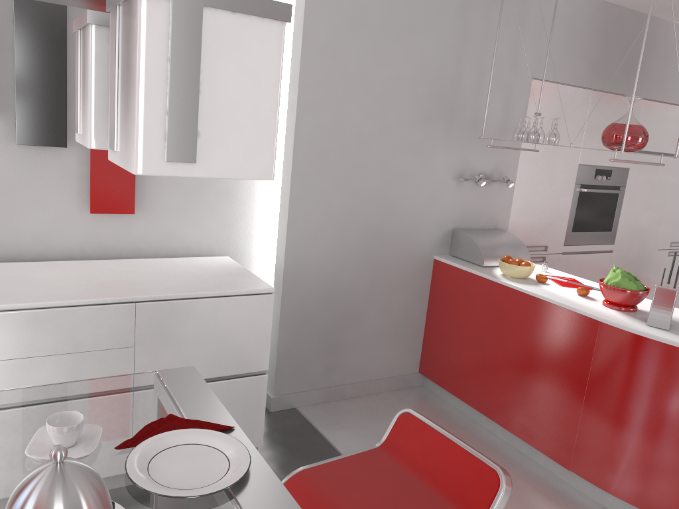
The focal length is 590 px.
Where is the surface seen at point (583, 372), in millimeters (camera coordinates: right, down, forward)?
(1155, 560, 2780)

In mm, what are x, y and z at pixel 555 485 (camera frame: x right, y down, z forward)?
(1065, 1137, 2892)

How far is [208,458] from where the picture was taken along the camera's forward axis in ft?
3.53

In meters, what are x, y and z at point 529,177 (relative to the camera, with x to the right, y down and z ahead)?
(1.28, -0.52, 3.96)

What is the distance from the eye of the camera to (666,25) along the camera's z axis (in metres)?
4.30

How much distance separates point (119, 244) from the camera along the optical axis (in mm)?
2914

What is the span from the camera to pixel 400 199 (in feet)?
11.3

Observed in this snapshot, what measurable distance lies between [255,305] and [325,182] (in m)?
0.89

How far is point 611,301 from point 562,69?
1772 millimetres

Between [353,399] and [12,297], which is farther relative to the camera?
[353,399]

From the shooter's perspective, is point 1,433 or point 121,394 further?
point 121,394

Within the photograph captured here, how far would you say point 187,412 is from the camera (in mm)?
1237

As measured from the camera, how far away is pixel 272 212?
329cm

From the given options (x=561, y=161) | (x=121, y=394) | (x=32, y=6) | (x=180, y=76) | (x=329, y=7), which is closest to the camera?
(x=180, y=76)

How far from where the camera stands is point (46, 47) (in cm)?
251

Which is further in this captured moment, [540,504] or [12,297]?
[540,504]

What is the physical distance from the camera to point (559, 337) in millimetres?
2897

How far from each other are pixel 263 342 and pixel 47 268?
1.00m

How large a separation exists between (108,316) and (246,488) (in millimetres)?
1495

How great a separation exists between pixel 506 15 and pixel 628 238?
2175mm

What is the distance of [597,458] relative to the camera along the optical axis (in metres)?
2.74

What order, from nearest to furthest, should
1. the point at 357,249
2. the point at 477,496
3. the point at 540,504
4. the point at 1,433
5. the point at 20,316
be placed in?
the point at 1,433, the point at 477,496, the point at 20,316, the point at 540,504, the point at 357,249

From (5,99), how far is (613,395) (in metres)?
2.98
